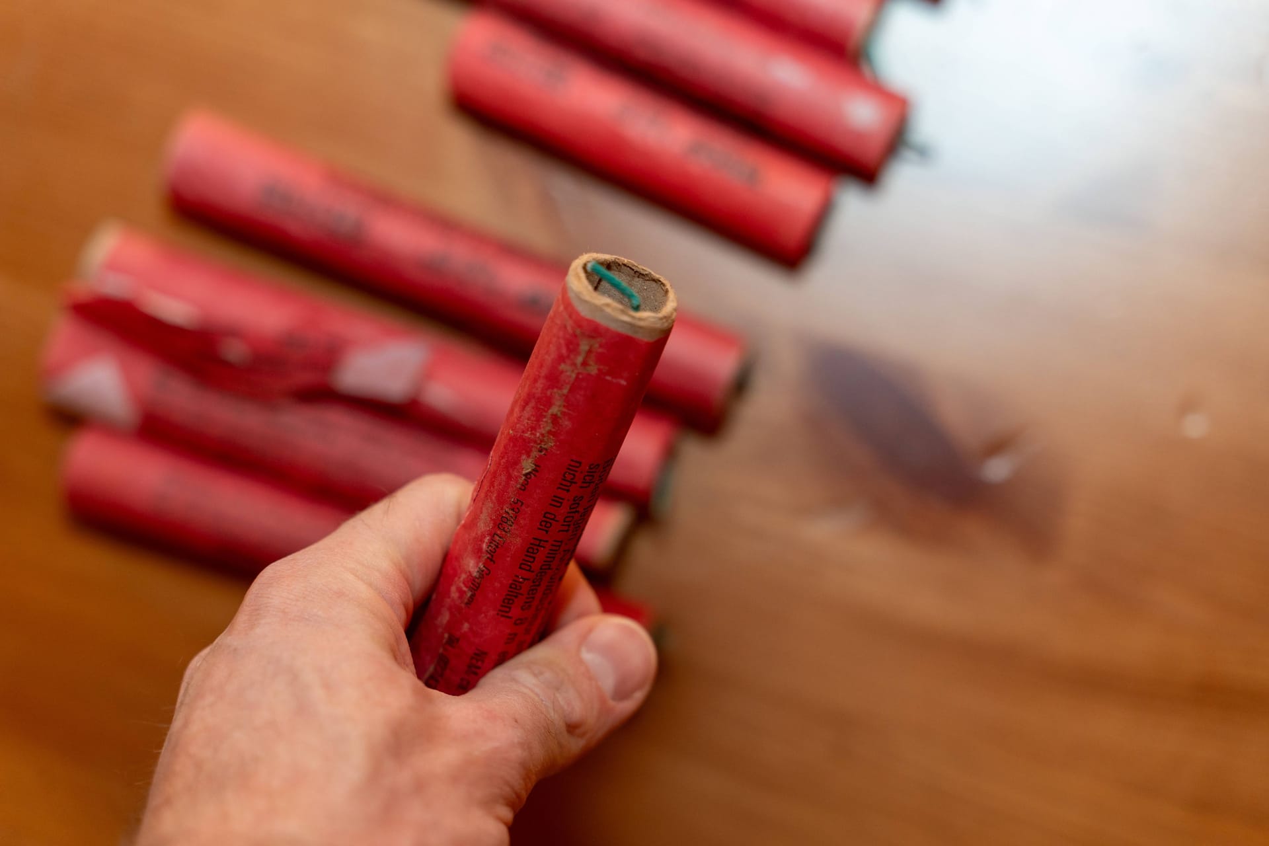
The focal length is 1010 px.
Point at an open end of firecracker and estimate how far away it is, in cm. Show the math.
Position in the image: (622, 295)
Edge pixels: (569, 269), (673, 320)
Size in pixels = √((673 - 569)² + (320 - 269)²) = 116 px
Real size ≈ 2.2 cm
Depth = focal length × real size / size in pixels = 1010 × 2.2 / 116 = 19.2 cm
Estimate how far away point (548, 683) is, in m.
0.244
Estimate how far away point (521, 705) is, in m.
0.234
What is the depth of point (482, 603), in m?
0.232
